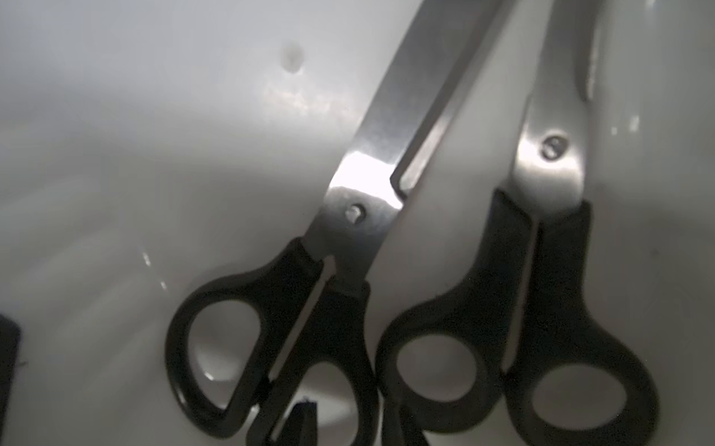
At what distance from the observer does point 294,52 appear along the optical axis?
0.093 meters

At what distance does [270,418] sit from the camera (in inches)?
4.76

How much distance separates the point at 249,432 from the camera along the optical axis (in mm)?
123

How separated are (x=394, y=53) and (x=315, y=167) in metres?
0.034

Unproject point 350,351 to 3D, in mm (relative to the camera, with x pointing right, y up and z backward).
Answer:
(-2, -35, -113)

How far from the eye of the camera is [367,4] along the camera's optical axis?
0.087 metres

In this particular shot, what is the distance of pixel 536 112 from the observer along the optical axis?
3.40 inches

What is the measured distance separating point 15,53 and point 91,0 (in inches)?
0.87

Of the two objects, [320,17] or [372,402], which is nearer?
[320,17]

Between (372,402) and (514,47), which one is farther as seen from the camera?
(372,402)

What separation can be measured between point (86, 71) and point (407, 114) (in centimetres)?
8.5

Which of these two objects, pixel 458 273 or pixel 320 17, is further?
pixel 458 273

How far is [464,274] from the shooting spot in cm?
10.8

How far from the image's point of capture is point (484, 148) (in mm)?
96

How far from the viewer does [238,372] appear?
131mm

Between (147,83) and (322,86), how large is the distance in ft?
0.154

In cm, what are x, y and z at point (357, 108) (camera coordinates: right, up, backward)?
(0.0, 2.7, -9.5)

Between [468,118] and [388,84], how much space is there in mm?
22

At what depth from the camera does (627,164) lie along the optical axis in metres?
0.090

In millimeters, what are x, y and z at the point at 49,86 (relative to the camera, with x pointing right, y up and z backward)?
(-80, 33, -95)

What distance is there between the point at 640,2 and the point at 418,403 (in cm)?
10.8
